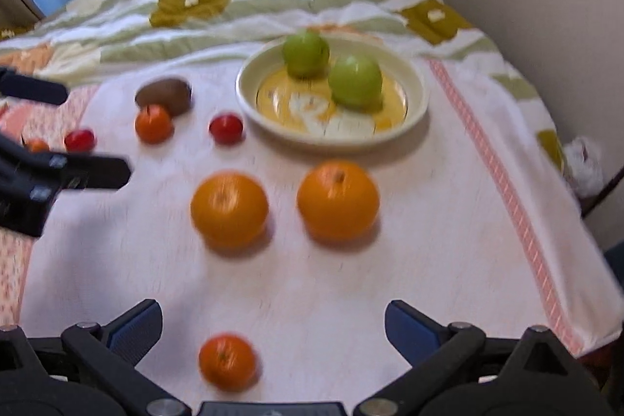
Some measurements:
need width of the red cherry tomato near <224, 128>
(in cm) A rough figure will do.
Answer:
The true width of the red cherry tomato near <224, 128> is 3 cm.
Distance, the cream plate near <411, 113> to the kiwi near <163, 96>? (in cm) A rough figure will do.
Answer:
A straight line from the cream plate near <411, 113> to the kiwi near <163, 96> would be 26 cm long.
Length of the straight line joining the red cherry tomato near <224, 128> and the small mandarin near <153, 124>? (in cm) A rough figure will do.
Answer:
Measured point to point, the red cherry tomato near <224, 128> and the small mandarin near <153, 124> are 8 cm apart.
What's the distance from my viewpoint to the cream plate near <411, 113>? (in cm) A rough figure will do.
Answer:
In this image, the depth of the cream plate near <411, 113> is roughly 34 cm.
